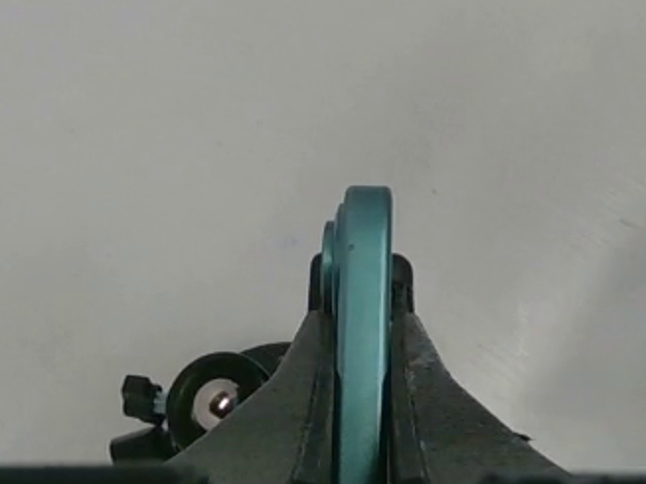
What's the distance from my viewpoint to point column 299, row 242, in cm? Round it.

39

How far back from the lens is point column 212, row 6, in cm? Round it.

46

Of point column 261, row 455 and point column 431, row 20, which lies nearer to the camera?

point column 261, row 455

